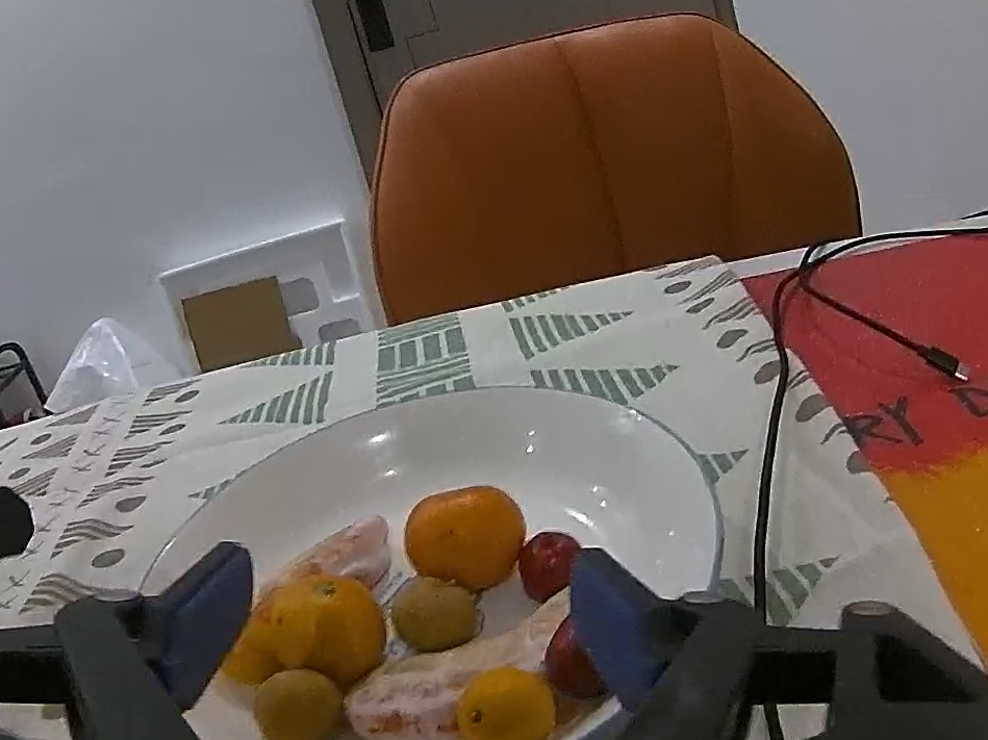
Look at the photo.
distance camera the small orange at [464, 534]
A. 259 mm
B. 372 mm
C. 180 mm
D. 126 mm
A
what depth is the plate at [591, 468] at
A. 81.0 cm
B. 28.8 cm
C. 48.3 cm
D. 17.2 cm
B
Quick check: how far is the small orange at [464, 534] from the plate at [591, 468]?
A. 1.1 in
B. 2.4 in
B
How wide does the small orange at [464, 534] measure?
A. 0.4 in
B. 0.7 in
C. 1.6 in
C
